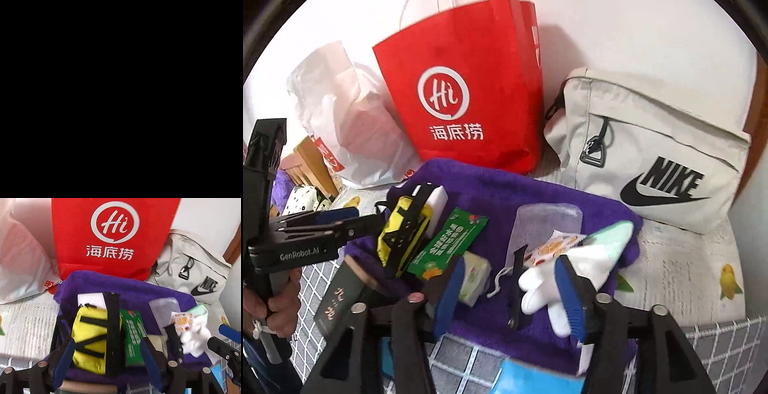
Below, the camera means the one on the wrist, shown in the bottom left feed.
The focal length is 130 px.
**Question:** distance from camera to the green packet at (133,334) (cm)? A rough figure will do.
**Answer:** 21 cm.

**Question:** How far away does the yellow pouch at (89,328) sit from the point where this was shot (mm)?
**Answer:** 186 mm.

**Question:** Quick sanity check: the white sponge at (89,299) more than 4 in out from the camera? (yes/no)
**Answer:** Yes.

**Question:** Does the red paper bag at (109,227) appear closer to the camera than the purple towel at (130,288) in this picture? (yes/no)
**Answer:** Yes.

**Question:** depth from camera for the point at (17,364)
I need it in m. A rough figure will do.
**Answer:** 0.13 m.

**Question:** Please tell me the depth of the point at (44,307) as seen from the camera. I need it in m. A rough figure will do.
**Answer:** 0.23 m.

